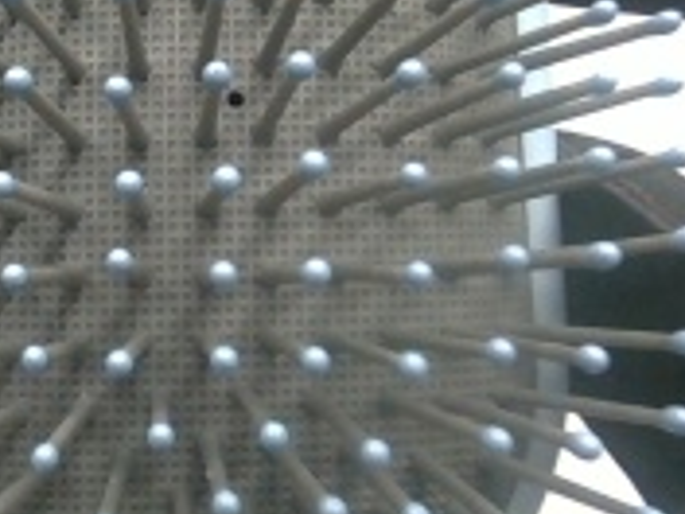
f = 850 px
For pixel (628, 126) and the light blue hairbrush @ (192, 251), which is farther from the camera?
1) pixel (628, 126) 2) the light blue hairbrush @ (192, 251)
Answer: 1
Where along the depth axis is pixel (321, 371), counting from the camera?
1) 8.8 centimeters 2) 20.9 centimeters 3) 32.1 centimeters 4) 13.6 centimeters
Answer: 1
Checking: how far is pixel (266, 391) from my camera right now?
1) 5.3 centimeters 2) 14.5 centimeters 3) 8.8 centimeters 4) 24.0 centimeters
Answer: 3
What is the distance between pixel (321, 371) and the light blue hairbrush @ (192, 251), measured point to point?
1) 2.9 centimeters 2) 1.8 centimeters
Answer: 2
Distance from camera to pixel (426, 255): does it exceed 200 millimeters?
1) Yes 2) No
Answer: 2
